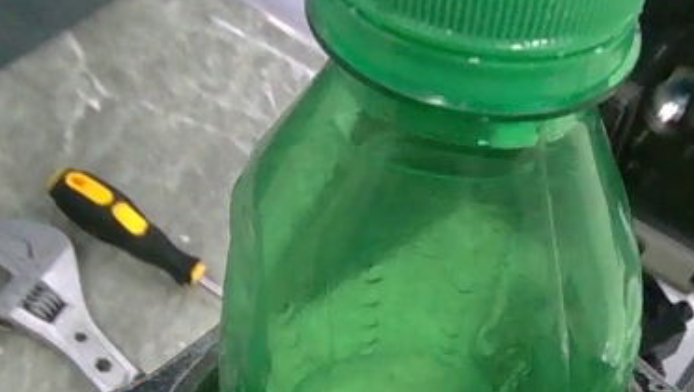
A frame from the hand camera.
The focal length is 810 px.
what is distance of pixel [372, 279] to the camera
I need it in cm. 9.0
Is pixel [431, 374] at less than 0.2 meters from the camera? yes
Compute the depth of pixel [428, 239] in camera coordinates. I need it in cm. 8.7
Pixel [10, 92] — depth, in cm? 56.3
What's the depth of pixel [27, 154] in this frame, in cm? 53.6
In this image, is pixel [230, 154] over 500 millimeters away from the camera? yes
